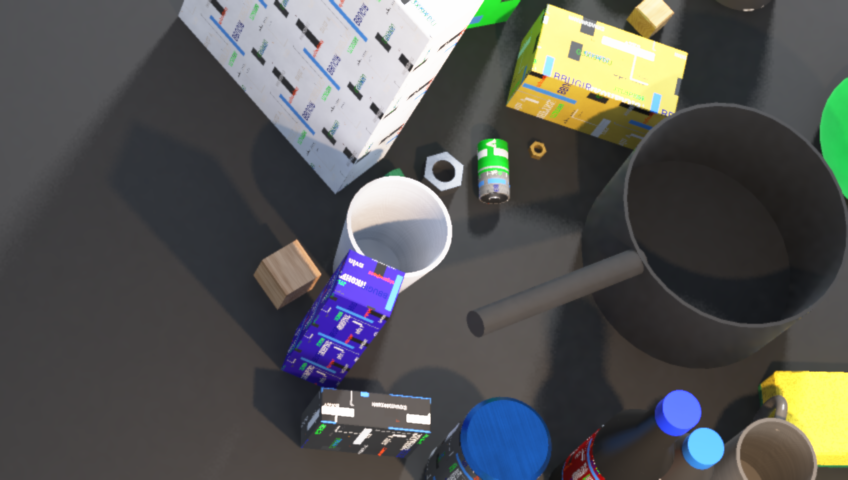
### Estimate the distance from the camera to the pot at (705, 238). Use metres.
2.14 metres.

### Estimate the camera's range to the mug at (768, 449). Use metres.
2.03 metres.

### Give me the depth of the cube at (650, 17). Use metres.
2.18 metres.

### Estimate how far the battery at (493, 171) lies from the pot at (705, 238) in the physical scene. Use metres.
0.20 metres.

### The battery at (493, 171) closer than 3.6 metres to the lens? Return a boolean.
True

